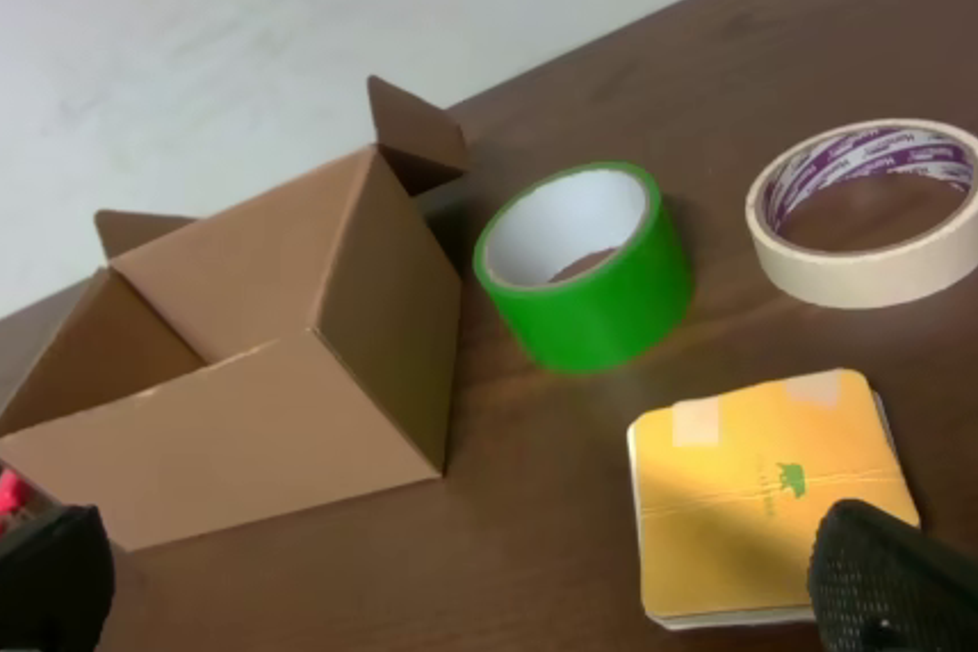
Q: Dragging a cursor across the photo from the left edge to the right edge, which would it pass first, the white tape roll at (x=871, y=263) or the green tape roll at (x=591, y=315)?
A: the green tape roll
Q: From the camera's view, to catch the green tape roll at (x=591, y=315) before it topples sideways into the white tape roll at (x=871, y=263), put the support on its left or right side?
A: right
